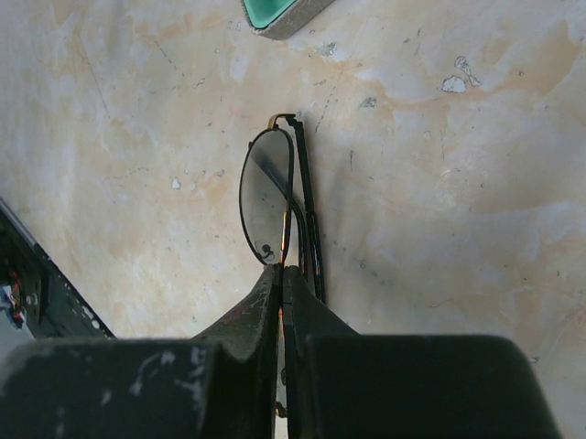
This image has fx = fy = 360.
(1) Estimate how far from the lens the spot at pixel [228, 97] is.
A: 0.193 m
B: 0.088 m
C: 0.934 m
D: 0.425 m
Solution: A
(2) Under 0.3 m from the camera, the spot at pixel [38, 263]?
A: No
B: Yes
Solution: A
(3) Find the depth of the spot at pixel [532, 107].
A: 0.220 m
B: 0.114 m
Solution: B
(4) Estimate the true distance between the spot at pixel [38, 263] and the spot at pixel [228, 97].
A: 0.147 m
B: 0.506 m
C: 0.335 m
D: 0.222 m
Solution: C
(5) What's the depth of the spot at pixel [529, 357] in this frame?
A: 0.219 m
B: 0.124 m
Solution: B
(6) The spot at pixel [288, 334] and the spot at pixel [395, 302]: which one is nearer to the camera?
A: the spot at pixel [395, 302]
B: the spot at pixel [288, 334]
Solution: B
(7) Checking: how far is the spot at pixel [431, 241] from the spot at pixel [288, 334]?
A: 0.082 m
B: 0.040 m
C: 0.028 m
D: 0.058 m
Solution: A
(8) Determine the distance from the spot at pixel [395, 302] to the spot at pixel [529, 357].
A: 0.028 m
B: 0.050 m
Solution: B
